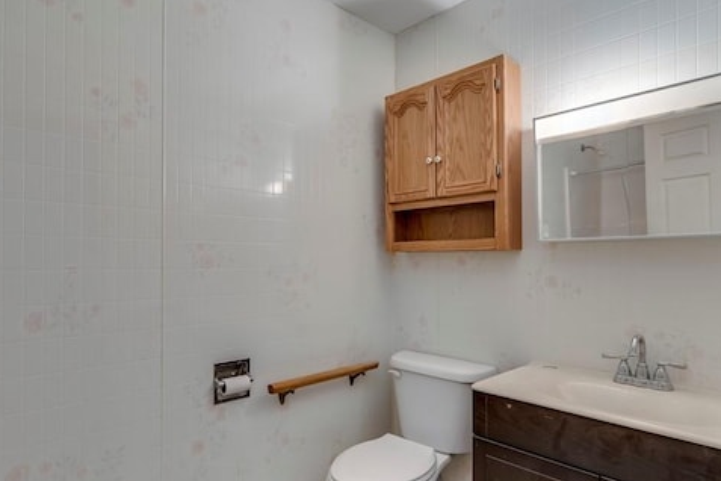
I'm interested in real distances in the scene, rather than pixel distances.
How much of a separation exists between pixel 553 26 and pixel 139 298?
1865mm

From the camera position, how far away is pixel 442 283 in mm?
2267

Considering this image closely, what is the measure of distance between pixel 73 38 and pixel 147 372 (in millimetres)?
1086

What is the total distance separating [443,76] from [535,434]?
1.49m

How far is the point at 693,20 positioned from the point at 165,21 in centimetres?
175

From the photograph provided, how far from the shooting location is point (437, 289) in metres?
2.28

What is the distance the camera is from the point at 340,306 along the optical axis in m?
2.19

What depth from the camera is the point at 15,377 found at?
1247mm

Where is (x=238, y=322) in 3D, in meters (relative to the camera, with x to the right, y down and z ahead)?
(-0.48, 0.32, 1.79)

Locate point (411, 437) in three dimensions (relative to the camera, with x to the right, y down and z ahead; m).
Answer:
(0.22, 0.88, 2.06)

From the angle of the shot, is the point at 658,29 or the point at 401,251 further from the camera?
the point at 401,251

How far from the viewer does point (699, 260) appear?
5.29 feet

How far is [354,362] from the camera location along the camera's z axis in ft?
7.35

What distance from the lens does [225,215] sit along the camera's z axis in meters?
1.77

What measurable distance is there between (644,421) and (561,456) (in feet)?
0.87

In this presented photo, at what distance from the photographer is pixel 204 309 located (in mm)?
1688

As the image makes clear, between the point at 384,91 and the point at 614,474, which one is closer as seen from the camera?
the point at 614,474

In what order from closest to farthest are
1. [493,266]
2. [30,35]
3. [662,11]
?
[30,35] < [662,11] < [493,266]

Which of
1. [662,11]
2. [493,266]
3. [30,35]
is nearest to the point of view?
[30,35]

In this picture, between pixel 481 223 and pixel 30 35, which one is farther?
pixel 481 223

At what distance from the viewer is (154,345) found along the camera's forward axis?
154cm

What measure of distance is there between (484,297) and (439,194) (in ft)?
1.62

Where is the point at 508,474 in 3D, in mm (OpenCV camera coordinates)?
(487, 776, 1563)
